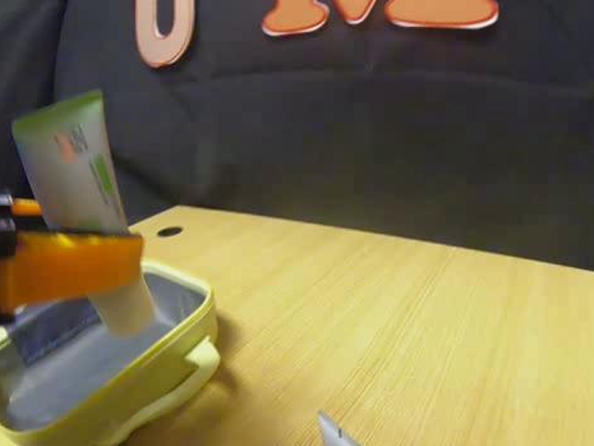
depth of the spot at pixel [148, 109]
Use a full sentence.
The distance from the camera to the spot at pixel [148, 109] comes out to 0.839 meters.
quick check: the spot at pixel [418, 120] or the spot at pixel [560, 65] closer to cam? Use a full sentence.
Weighing the spot at pixel [418, 120] against the spot at pixel [560, 65] for camera distance, the nearer is the spot at pixel [560, 65].
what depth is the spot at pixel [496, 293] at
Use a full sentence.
The z-distance from the camera to the spot at pixel [496, 293] is 0.467 meters.
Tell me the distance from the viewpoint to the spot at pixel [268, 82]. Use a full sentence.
In this image, the depth of the spot at pixel [268, 82] is roughly 0.654 meters.
